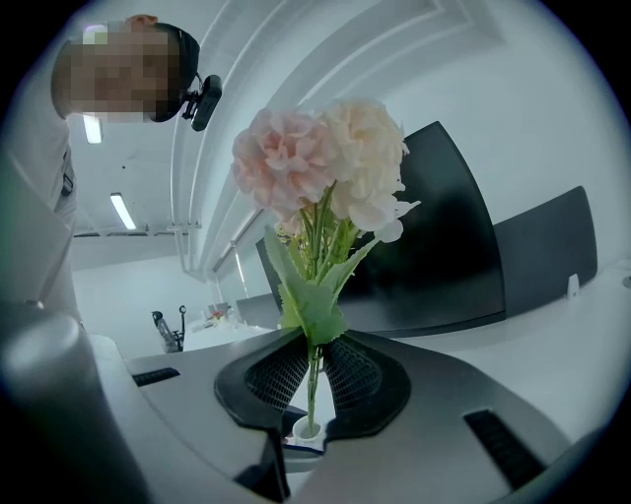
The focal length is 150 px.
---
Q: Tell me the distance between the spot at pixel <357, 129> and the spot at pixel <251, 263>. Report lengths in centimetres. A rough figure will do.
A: approx 165 cm
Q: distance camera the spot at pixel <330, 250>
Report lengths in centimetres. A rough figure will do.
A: Somewhere near 10 cm.
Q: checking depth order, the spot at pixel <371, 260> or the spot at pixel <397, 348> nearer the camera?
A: Closer: the spot at pixel <397, 348>
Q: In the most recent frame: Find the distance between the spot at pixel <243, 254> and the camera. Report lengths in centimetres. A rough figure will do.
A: Looks like 164 cm.
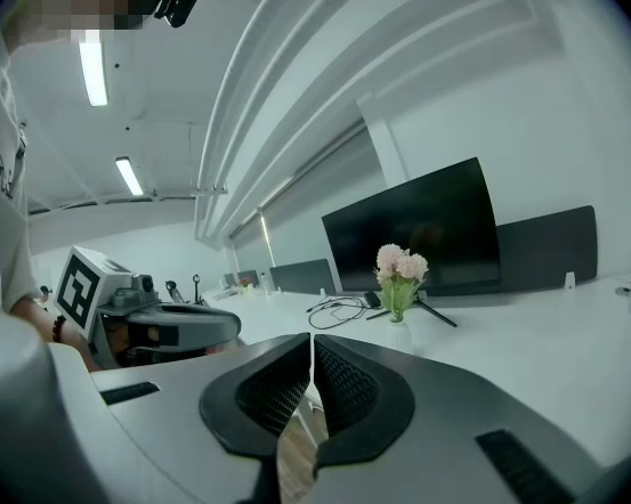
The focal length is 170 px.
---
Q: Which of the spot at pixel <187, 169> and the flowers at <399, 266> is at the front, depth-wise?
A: It looks like the flowers at <399, 266> is nearer.
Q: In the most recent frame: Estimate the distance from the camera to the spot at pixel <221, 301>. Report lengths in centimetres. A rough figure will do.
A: 169 cm or so.
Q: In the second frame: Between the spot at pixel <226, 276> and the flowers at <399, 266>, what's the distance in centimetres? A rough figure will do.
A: It comes to 309 cm.
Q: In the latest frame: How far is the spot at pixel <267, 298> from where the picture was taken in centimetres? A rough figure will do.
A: About 142 cm.
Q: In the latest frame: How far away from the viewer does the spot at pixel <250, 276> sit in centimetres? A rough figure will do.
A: Roughly 189 cm from the viewpoint.
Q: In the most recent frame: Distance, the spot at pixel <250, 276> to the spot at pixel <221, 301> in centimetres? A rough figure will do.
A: Roughly 43 cm.
